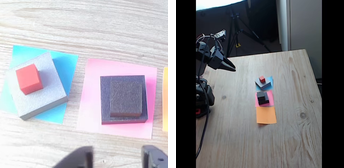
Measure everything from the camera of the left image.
Query: camera to the blue paper square at column 65, row 66 distance pls
(A) 14in
(B) 8in
(C) 5in
Result: (A) 14in
Query: From this vantage point, how far off is the small dark grey block at column 126, row 98?
(A) 12in
(B) 3in
(C) 6in
(D) 23in
Result: (A) 12in
